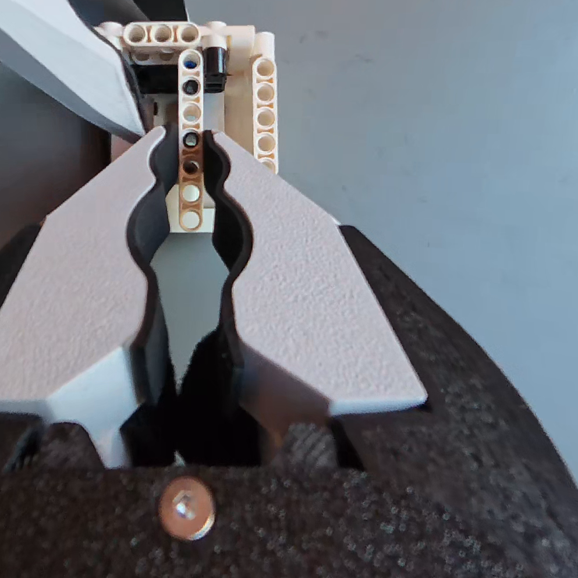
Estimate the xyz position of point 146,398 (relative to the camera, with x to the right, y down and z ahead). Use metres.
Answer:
(-0.024, 0.017, 0.078)

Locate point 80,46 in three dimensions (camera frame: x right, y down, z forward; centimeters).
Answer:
(-5.1, -5.9, 9.9)

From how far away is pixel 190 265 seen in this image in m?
0.167

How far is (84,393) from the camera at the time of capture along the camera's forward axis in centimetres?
6.6

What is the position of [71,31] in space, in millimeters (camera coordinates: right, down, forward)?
(-53, -62, 96)

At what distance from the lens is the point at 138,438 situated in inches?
6.76

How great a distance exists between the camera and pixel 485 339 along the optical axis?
189 mm

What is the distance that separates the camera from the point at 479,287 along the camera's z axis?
0.186m

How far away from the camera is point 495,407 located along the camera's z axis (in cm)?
7.5

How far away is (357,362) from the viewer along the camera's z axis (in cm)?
7.6

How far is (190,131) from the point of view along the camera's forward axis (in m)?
0.130

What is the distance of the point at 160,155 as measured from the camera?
11.4 centimetres
